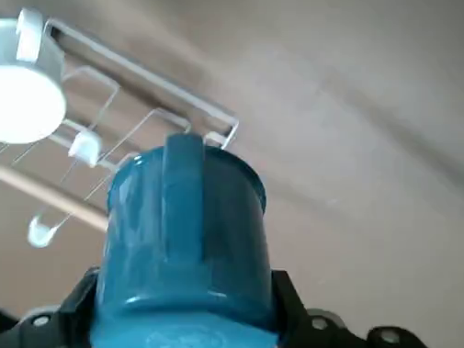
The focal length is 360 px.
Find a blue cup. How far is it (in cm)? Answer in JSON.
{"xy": [186, 312], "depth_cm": 10.8}
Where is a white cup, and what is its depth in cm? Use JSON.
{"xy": [15, 103], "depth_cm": 24.2}
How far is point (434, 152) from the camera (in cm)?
38.6
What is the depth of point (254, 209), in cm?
14.2
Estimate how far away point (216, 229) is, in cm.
12.3
